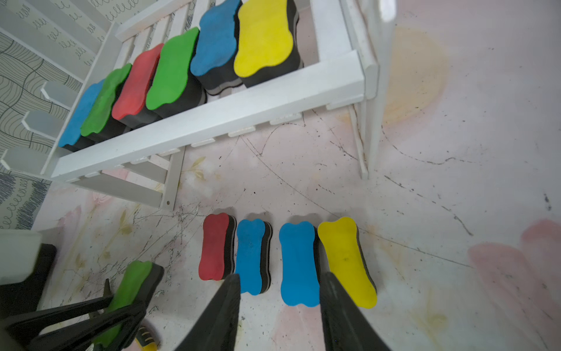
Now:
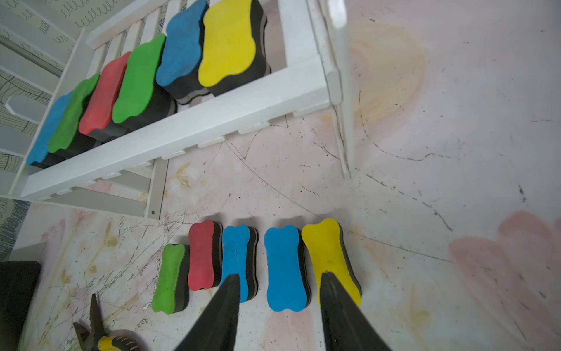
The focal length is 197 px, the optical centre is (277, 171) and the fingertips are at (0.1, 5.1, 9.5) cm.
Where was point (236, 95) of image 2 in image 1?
[270, 86]
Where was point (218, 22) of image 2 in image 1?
[253, 17]
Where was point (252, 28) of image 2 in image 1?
[288, 22]
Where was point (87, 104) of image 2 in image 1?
[119, 92]
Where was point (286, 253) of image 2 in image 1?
[301, 249]
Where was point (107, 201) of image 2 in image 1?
[126, 189]
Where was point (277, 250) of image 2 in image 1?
[292, 245]
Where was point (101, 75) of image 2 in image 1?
[133, 65]
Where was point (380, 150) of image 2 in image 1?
[399, 152]
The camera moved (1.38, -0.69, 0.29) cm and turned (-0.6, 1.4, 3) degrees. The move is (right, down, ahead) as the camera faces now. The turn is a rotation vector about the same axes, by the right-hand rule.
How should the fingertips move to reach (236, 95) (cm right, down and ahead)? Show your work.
Match in image 1: (270, 86)
Lens distortion: small
Without the rotation = (270, 86) rotated by (0.6, -1.4, -3) degrees = (261, 84)
Disparity in x = 261 - 236 = 25 px
Pixels from centre = 261 - 277 = -16 px
Depth = (focal length · move right - pixels from centre · move ahead) / disparity = (197 · 1.38 - (-16) · 0.29) / 25 = (271.86 - (-4.64)) / 25 = 276.5 / 25 = 11.1 cm
Right of the camera ≈ -2.3 cm
Down from the camera ≈ -4.0 cm
Offset = (right, down, depth) - fingertips = (-2.3, -4.0, 11.1) - (0.1, 5.1, 9.5) = (-2.4, -9.1, 1.6) cm
Is that point where the fingertips would close? no
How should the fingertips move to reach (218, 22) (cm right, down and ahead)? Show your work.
Match in image 1: (253, 17)
Lens distortion: small
Without the rotation = (253, 17) rotated by (0.6, -1.4, -3) degrees = (240, 15)
Disparity in x = 240 - 218 = 22 px
Pixels from centre = 240 - 277 = -37 px
Depth = (focal length · move right - pixels from centre · move ahead) / disparity = (197 · 1.38 - (-37) · 0.29) / 22 = (271.86 - (-10.73)) / 22 = 282.59 / 22 = 12.8 cm
Right of the camera ≈ -3.9 cm
Down from the camera ≈ -9.0 cm
Offset = (right, down, depth) - fingertips = (-3.9, -9.0, 12.8) - (0.1, 5.1, 9.5) = (-4.0, -14.1, 3.3) cm
Is that point where the fingertips would close? no
